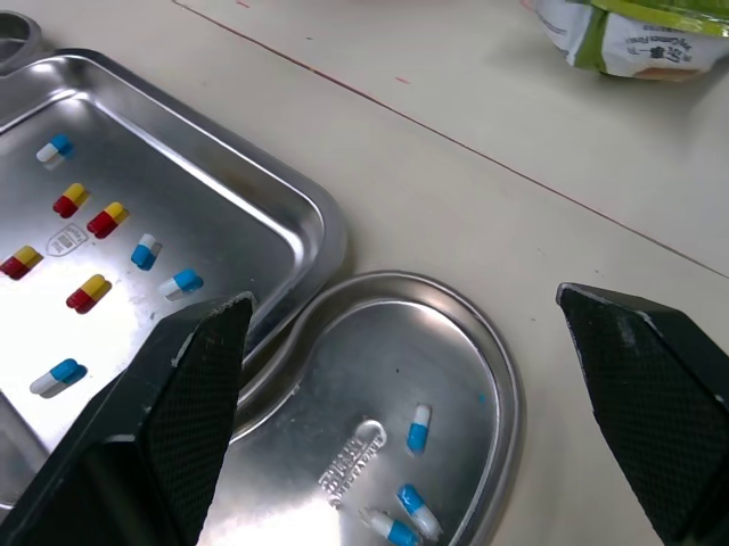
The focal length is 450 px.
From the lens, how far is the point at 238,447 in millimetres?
195

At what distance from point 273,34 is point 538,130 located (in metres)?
0.230

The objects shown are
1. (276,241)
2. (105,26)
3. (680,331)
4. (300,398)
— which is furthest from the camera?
(105,26)

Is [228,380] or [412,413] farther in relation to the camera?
[412,413]

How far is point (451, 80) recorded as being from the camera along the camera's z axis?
325mm

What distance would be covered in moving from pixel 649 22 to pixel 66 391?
1.185 ft

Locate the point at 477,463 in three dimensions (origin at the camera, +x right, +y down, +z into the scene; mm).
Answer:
(47, 80, 185)

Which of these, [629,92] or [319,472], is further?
[629,92]

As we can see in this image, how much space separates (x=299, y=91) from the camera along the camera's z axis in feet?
1.065

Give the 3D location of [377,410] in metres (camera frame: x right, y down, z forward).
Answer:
(0.005, 0.063, 0.203)

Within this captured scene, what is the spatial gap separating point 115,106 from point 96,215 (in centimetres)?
10.2

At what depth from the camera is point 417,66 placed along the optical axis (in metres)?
0.334

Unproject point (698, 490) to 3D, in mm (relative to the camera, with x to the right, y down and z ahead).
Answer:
(48, 31, 62)

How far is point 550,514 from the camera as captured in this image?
0.576 feet

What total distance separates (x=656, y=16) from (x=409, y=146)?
0.149m

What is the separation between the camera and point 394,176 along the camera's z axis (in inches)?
10.84

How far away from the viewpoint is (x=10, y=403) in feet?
0.696

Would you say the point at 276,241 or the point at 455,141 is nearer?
the point at 276,241

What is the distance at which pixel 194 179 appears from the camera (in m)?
0.287

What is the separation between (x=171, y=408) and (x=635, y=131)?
32.5 cm

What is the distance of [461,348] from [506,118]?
176mm

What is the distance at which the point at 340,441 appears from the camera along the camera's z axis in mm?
197

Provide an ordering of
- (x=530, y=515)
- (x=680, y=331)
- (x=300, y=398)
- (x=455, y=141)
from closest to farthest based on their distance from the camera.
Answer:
1. (x=680, y=331)
2. (x=530, y=515)
3. (x=300, y=398)
4. (x=455, y=141)
